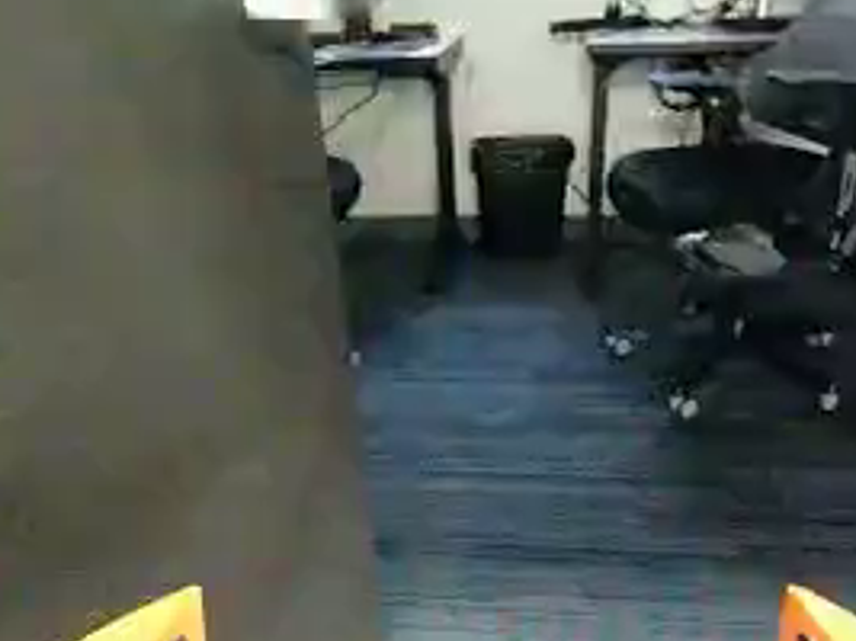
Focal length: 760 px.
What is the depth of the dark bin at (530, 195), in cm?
283.7
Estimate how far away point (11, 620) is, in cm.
29.9
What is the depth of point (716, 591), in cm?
140.8
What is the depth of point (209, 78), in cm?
46.7
